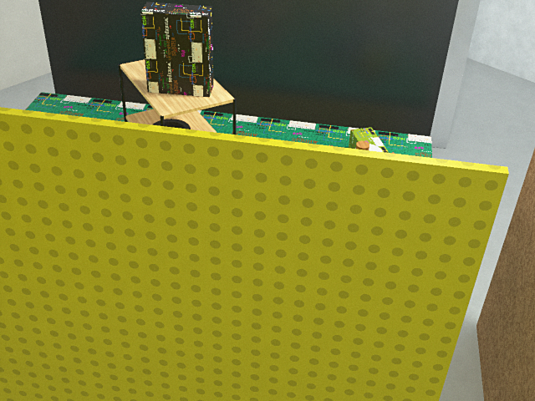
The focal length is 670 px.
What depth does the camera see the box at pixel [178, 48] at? 1.55 metres
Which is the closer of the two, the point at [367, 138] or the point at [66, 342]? The point at [66, 342]
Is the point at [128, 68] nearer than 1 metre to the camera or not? Nope
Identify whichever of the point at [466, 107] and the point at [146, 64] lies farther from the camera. The point at [466, 107]
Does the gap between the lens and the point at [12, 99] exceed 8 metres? Nope
